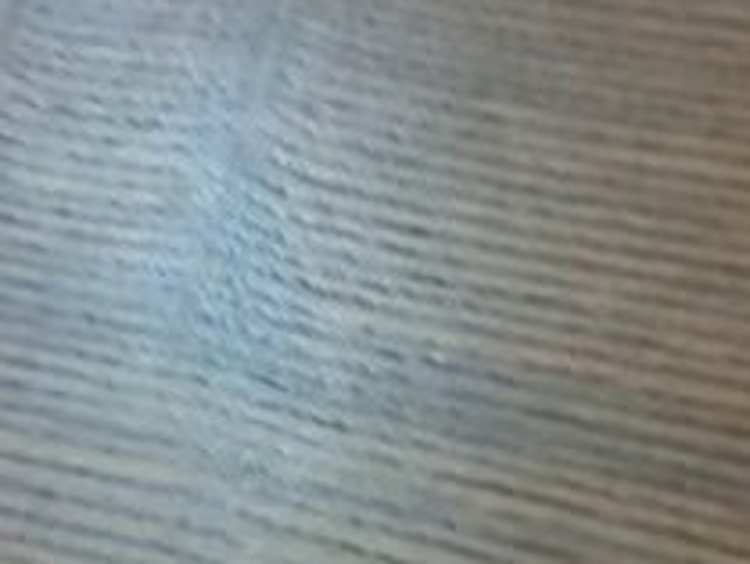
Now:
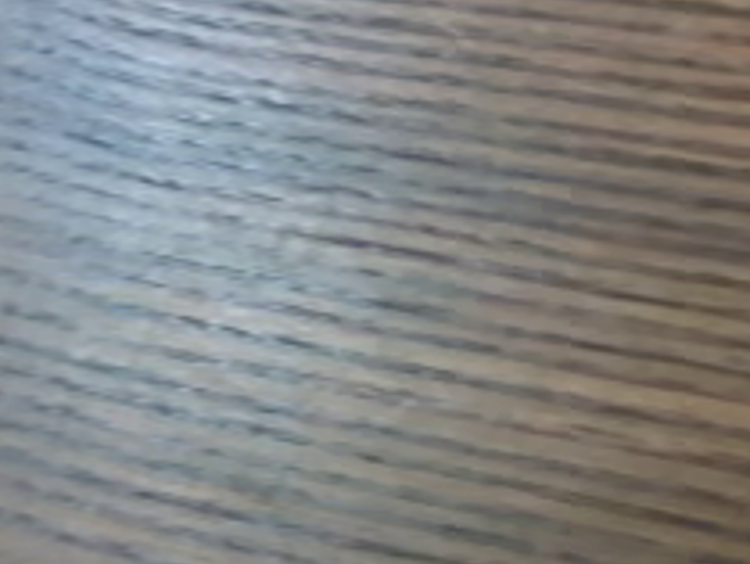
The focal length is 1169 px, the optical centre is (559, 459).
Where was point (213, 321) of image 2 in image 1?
[369, 549]
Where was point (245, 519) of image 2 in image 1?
out of view
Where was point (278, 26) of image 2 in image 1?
[443, 296]
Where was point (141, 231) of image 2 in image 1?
[309, 465]
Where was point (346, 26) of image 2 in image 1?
[504, 301]
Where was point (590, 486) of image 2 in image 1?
out of view
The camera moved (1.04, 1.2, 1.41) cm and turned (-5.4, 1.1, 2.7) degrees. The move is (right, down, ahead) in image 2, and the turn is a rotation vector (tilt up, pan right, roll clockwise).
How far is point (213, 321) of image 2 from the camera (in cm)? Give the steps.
Same point in image 1: (369, 549)
Lens distortion: small
With the camera's turn undone = (369, 549) rotated by (5.4, -1.1, -2.7) degrees = (348, 448)
Parallax in x = 348 − 213 = 135 px
Pixels from centre = 348 − 559 = -211 px
Depth = (focal length × move right − pixels from centre × move ahead) / parallax = (1169 × 1.04 − (-211) × 1.41) / 135 = (1215.76 − (-297.51)) / 135 = 1513.27 / 135 = 11.2 cm
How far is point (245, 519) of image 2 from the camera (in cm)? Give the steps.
Same point in image 1: out of view, so can't triangulate
Depth by eye ≈ 11.1 cm
